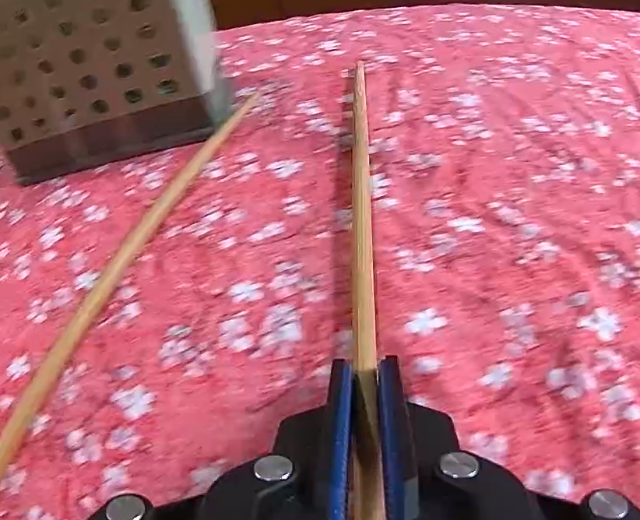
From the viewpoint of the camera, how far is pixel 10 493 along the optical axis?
0.12 m

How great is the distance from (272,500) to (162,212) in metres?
0.14

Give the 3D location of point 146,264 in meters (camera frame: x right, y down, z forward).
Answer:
(-0.066, 0.002, 0.174)

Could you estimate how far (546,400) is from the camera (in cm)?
11.6

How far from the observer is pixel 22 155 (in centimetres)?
21.6

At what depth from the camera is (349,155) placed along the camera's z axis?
0.20 metres

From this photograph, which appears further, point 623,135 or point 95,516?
point 623,135

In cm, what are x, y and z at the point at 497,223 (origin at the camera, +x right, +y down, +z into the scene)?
(6.2, -1.3, 16.1)

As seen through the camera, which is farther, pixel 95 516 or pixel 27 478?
pixel 27 478

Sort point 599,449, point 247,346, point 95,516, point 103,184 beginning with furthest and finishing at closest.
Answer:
point 103,184
point 247,346
point 599,449
point 95,516

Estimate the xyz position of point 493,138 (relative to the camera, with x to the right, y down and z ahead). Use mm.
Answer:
(74, -52, 192)

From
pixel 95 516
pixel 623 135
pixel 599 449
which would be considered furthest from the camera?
pixel 623 135

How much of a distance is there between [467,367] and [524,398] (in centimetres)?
1.9

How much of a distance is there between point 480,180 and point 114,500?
0.16 meters

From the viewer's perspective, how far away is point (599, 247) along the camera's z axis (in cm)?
14.6

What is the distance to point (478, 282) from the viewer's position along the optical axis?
0.15 meters

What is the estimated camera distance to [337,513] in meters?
0.07

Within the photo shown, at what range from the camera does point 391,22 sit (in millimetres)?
280

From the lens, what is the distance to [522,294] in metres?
0.14

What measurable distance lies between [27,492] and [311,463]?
0.10 m

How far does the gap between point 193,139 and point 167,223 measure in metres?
0.05

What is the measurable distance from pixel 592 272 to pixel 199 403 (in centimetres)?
13.0

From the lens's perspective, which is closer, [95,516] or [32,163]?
[95,516]
